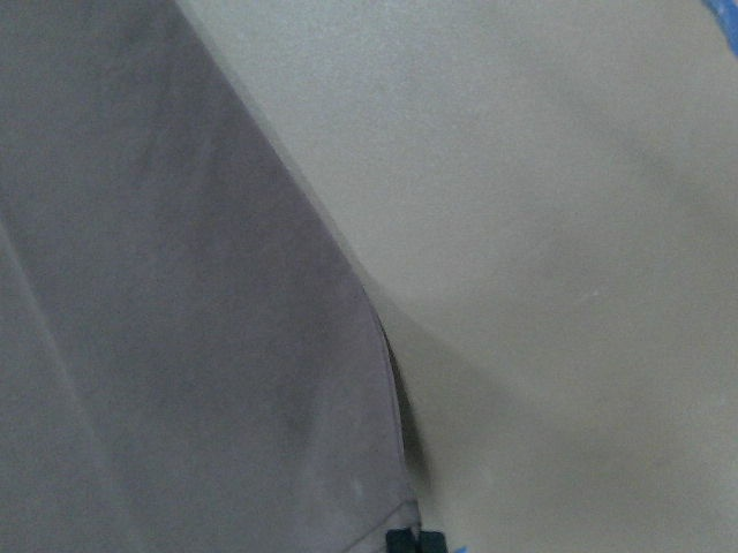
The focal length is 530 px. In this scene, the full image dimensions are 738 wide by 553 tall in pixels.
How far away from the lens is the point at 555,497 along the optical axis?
18.8 centimetres

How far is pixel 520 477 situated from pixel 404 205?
0.108 metres

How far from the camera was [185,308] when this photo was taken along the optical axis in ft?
0.718

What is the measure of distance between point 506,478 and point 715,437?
71 mm

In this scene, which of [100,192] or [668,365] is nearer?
[668,365]

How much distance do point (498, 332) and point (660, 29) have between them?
12.0 centimetres

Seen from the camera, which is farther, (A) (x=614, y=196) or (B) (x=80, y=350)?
(B) (x=80, y=350)

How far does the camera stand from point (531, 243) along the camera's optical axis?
7.57 inches

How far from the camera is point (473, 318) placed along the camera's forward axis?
0.642 ft

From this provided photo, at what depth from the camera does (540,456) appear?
0.189 m

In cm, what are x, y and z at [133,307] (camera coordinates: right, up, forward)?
(-10.0, -1.4, 22.4)

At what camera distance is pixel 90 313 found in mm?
228

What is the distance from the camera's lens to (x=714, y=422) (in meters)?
0.178

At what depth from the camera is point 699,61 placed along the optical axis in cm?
18.3

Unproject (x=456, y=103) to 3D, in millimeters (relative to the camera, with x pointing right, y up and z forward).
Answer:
(32, 64, 199)

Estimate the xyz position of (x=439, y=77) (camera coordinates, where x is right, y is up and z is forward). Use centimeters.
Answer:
(2.6, 7.4, 20.1)

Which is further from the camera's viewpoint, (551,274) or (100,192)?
(100,192)

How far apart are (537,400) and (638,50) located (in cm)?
12.9

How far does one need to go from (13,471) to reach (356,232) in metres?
0.186

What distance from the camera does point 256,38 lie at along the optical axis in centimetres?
21.6

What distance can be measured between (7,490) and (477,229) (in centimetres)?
23.2
